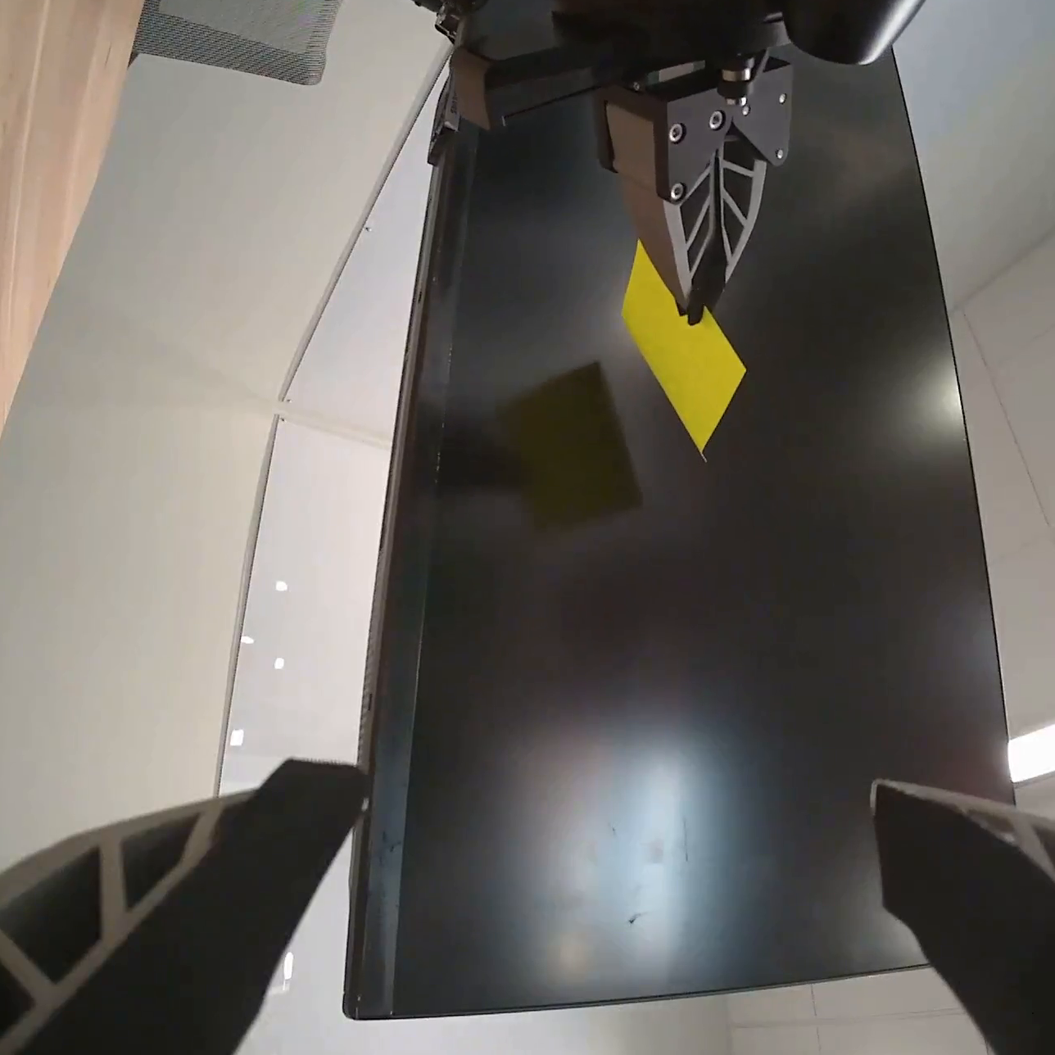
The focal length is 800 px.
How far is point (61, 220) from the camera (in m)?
0.596
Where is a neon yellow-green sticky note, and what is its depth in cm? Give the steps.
Pixel: (695, 363)
Edges: (634, 262), (724, 413)
Apparent size = √((724 − 634)² + (413 − 262)²) = 176 px
True size ≈ 7.3 cm
Distance from the camera = focal length × true size / apparent size = 800 × 7.3 / 176 = 33.2 cm
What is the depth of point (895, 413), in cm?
47.4
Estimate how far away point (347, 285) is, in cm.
245.6
